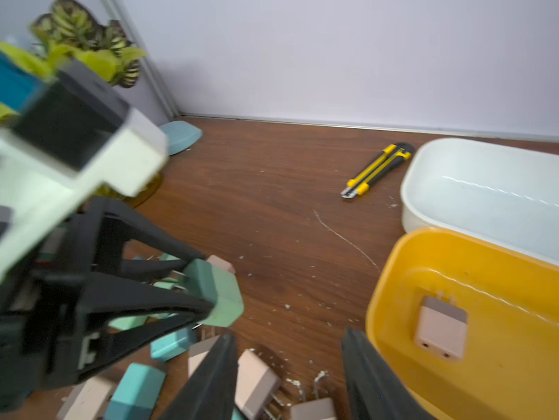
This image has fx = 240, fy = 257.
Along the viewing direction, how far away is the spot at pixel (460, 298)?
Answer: 10.7 in
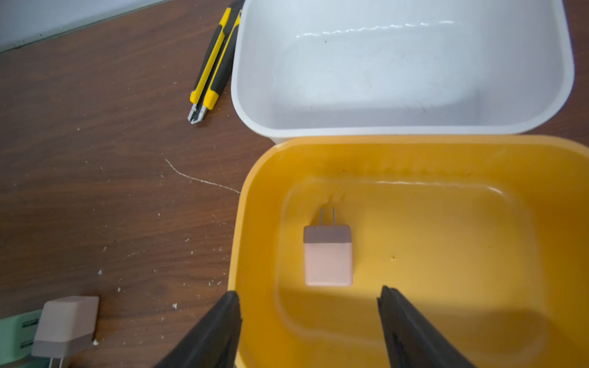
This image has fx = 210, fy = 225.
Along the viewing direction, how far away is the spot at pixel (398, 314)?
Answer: 3.0 in
